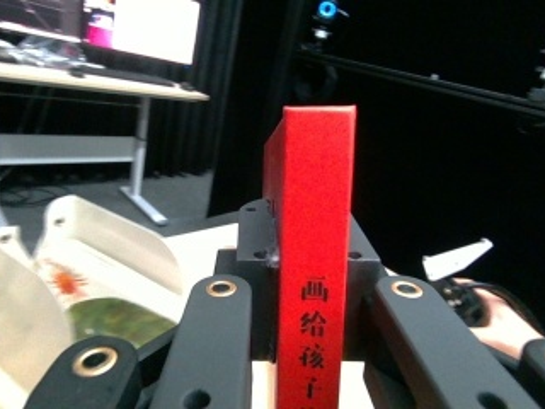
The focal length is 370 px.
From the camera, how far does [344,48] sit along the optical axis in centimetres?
171.5

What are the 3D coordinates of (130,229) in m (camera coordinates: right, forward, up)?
(-0.115, 0.294, -0.020)

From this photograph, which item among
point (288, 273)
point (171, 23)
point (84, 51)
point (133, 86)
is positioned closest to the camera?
point (288, 273)

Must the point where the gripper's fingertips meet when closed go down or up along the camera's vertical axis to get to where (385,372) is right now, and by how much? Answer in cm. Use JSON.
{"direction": "down", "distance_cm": 2.6}

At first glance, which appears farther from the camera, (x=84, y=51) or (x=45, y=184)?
(x=45, y=184)

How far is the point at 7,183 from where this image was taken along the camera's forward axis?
6.306ft

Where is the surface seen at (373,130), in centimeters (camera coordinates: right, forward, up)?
(41.9, 154.5, 30.7)

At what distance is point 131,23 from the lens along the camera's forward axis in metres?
1.80

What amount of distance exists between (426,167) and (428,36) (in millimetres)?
498

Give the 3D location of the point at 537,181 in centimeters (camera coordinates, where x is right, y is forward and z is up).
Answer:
(81.3, 115.8, 7.1)

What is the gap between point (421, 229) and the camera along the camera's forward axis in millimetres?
1429

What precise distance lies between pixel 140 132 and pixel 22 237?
821mm

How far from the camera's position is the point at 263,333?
3.17 inches

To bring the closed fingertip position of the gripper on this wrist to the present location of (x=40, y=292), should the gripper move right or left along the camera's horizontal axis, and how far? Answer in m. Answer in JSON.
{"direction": "left", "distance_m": 0.172}

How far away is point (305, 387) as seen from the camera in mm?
71

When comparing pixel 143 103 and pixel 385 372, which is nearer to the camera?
pixel 385 372

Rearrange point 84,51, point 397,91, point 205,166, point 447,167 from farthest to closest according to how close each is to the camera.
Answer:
point 205,166
point 84,51
point 397,91
point 447,167

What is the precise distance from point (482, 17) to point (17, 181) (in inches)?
90.11

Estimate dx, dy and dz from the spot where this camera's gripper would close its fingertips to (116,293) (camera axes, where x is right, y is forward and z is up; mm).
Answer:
(-137, 192, -69)

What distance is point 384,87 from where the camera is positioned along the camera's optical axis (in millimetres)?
1500

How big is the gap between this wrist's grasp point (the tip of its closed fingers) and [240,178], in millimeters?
1773

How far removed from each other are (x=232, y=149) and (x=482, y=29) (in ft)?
3.55

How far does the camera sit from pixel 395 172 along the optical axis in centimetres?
148.8

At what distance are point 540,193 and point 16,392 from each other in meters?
1.36

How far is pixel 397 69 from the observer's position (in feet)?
4.95

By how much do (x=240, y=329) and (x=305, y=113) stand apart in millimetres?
38

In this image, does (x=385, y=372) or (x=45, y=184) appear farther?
(x=45, y=184)
